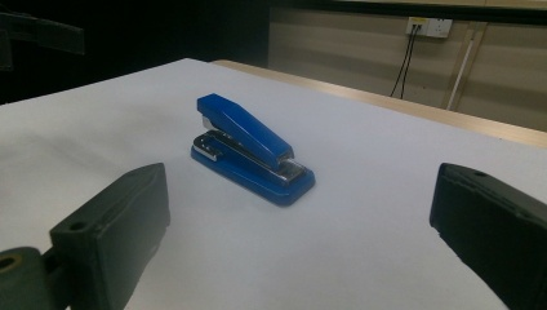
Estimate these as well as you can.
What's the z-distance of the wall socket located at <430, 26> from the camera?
119.8 cm
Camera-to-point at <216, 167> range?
27.0 cm
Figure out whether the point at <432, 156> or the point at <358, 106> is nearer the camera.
The point at <432, 156>
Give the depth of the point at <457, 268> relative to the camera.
18.1 cm
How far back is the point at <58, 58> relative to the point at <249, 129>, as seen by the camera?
42.2 cm
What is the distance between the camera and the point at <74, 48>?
26.3 cm
